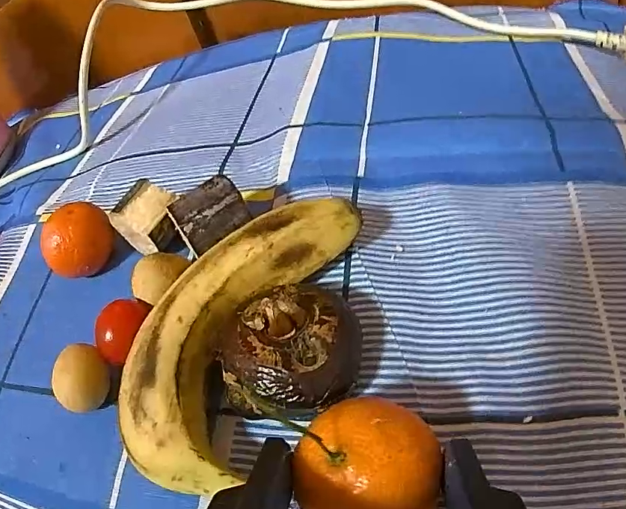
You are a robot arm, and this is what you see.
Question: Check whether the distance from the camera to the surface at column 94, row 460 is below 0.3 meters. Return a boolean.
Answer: True

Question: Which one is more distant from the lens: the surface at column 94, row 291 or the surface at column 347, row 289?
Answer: The surface at column 94, row 291.

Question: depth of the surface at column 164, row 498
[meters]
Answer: Approximately 0.134 meters.

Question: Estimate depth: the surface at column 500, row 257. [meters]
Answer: Approximately 0.161 meters.

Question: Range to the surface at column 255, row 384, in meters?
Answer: Approximately 0.133 meters.

